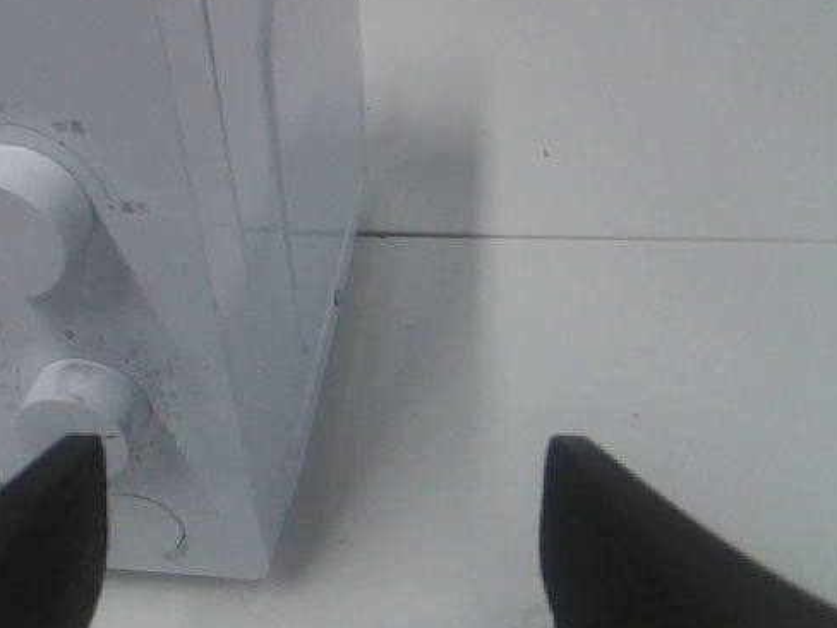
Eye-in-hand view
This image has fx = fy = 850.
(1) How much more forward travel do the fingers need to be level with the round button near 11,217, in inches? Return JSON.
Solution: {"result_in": 4.0}
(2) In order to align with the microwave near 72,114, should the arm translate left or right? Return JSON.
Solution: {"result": "left"}
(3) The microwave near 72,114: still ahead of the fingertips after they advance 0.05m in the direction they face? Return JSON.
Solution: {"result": true}
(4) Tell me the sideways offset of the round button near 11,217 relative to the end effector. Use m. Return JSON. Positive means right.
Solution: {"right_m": -0.075}
